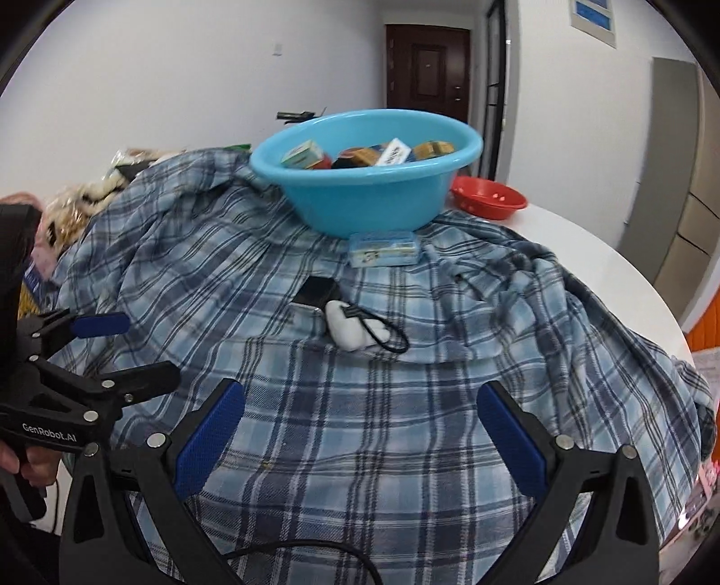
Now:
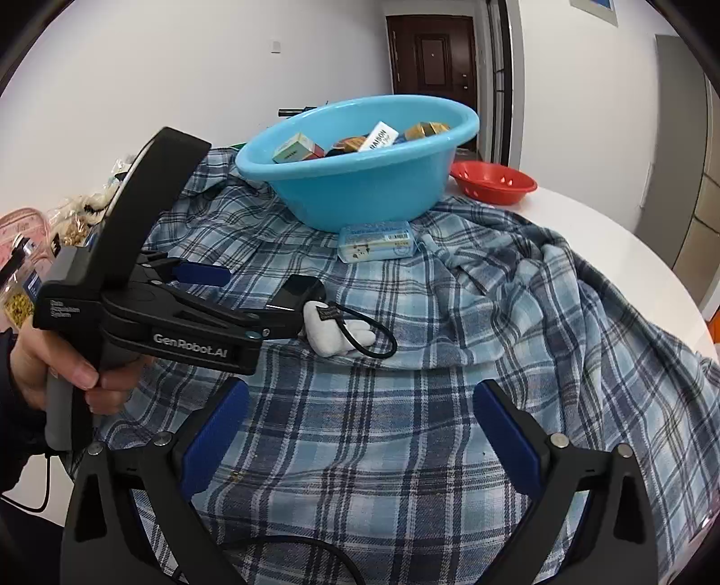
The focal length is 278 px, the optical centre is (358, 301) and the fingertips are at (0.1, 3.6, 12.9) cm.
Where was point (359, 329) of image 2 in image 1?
[376, 327]
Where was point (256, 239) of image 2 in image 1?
[264, 240]
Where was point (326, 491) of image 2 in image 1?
[358, 472]
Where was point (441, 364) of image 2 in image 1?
[450, 359]
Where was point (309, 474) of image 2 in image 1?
[341, 458]
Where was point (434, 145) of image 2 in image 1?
[443, 165]
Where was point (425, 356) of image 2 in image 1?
[435, 352]
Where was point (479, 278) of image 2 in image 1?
[478, 286]
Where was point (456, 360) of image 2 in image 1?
[462, 356]
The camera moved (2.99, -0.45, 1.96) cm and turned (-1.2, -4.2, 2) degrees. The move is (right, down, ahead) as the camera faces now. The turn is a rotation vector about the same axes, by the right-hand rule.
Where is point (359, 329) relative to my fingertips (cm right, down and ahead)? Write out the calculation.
In image 1: (376, 327)
Lens distortion: small
Without the rotation = (376, 327) rotated by (1.2, 4.2, -2) degrees = (397, 320)
Shift in x = 397 - 359 = 38 px
Pixels from centre = 397 - 358 = 39 px
Depth = (focal length * move right - pixels from centre * move ahead) / shift = (278 * 2.99 - 39 * 1.96) / 38 = (831.22 - 76.44) / 38 = 754.78 / 38 = 19.9 cm
Right of the camera = (x - centre x) * depth / focal length = (359 - 358) * 19.9 / 278 = 0.1 cm
Down from the camera = (y - centre y) * depth / focal length = (329 - 301) * 19.9 / 278 = 2.0 cm
Offset = (right, down, depth) - fingertips = (0.1, 2.0, 19.9) - (0.1, 3.6, 12.9) = (0.0, -1.6, 7.0) cm
Is that point where the fingertips would close? no
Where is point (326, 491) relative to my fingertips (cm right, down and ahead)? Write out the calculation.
In image 1: (358, 472)
Lens distortion: too large to triangulate
Estimated depth ≈ 12.0 cm
Right of the camera ≈ -1.7 cm
Down from the camera ≈ 9.9 cm
Offset = (right, down, depth) - fingertips = (-1.7, 9.9, 12.0) - (0.1, 3.6, 12.9) = (-1.8, 6.3, -0.9) cm
Is that point where the fingertips would close? no
